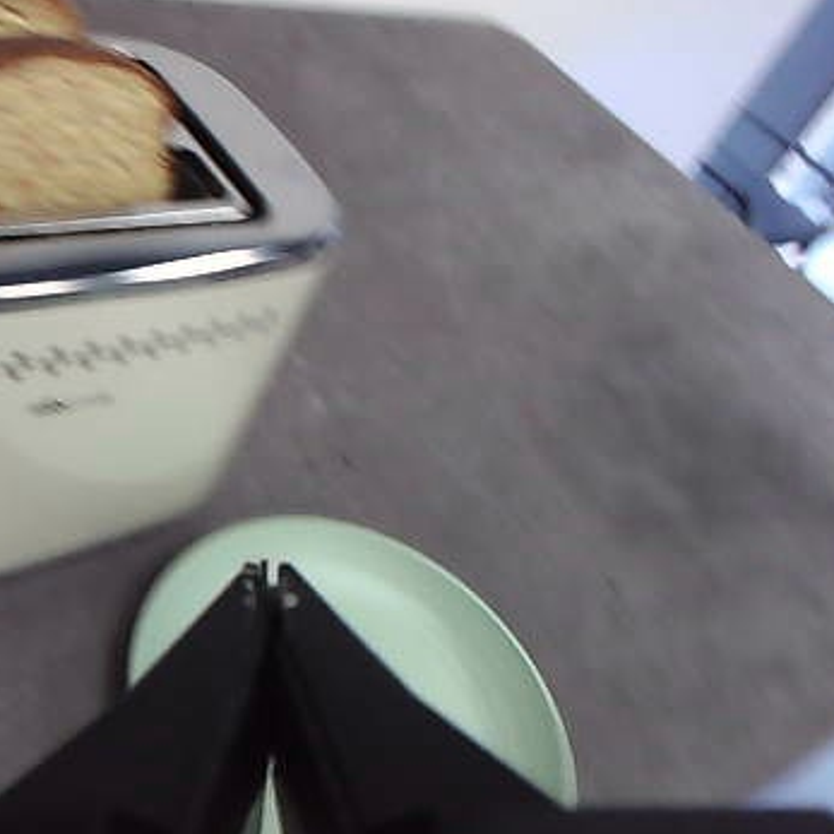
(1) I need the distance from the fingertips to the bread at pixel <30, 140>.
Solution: ~10.4in.
